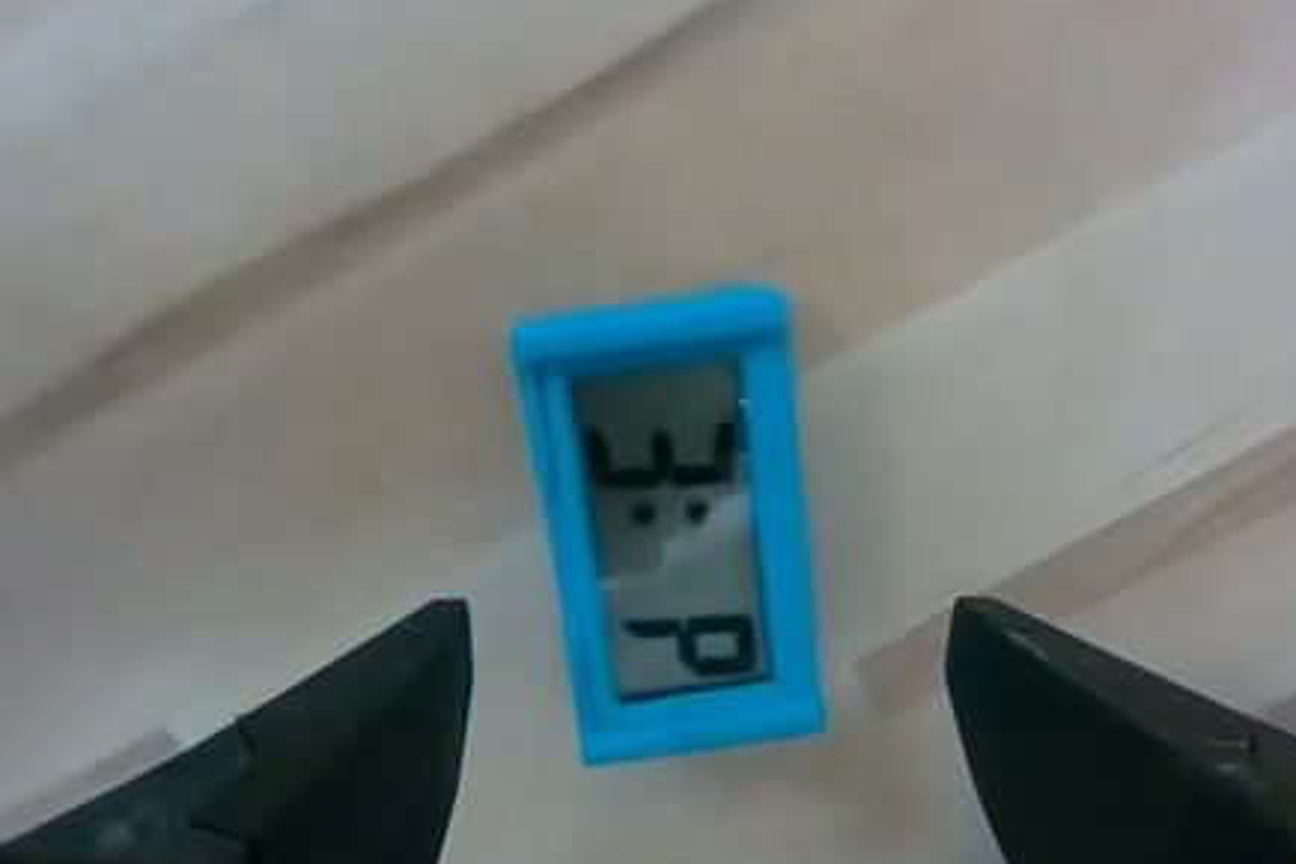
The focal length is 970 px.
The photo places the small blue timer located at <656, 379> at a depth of 13 centimetres.
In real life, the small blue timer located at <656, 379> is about 6 centimetres long.
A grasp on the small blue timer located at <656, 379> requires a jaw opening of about 3 centimetres.
